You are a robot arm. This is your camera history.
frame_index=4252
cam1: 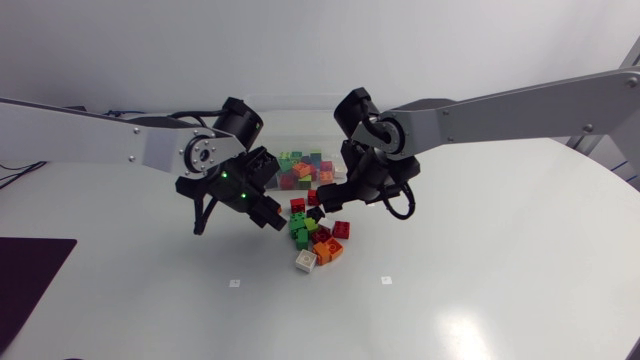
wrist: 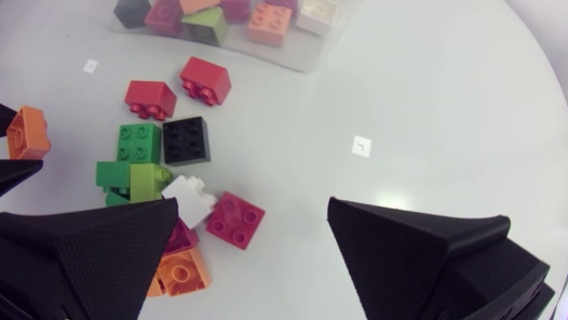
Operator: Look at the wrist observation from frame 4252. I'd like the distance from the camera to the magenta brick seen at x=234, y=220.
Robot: 6.3 inches
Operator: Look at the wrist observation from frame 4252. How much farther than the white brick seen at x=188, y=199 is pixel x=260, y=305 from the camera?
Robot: 0.9 inches
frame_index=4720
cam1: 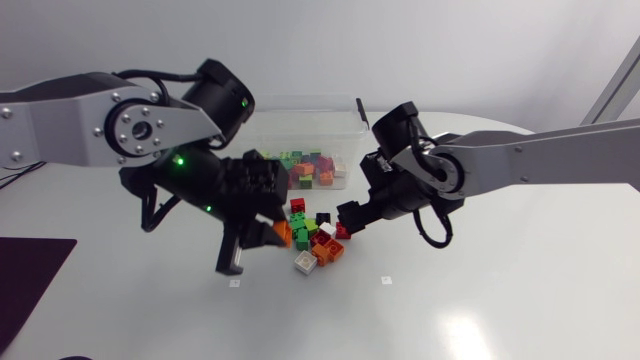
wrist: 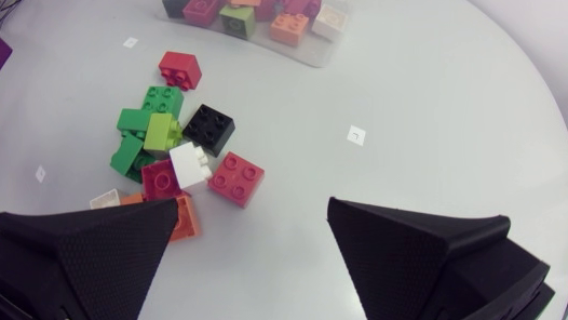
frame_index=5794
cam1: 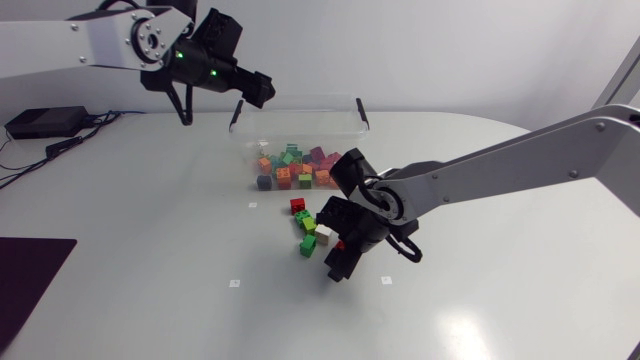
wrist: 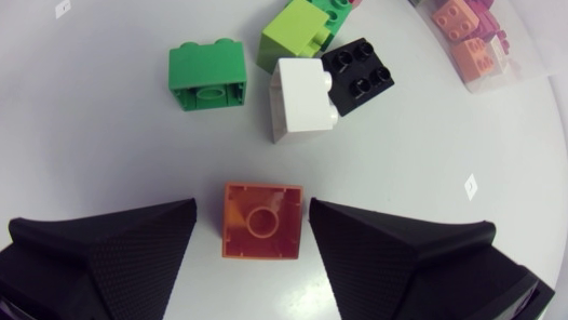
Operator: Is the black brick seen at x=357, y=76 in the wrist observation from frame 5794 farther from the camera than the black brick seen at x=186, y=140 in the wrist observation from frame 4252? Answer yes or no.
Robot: No
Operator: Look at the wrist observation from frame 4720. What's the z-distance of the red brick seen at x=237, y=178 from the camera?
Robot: 7.0 inches
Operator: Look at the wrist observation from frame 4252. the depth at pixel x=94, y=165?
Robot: 6.8 inches
